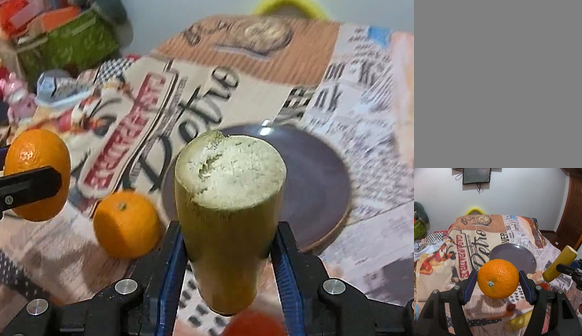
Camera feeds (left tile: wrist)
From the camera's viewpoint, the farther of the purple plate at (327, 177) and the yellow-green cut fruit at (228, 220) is the purple plate.
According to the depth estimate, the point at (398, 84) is 36.6 centimeters from the camera.
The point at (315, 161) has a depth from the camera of 31.2 centimeters.
